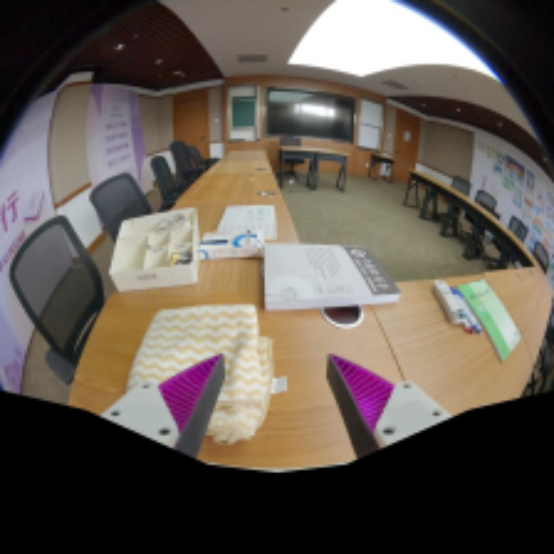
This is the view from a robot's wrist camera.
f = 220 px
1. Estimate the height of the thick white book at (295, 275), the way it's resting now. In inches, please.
1.0 inches
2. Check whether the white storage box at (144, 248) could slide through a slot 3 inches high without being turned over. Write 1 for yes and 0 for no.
0
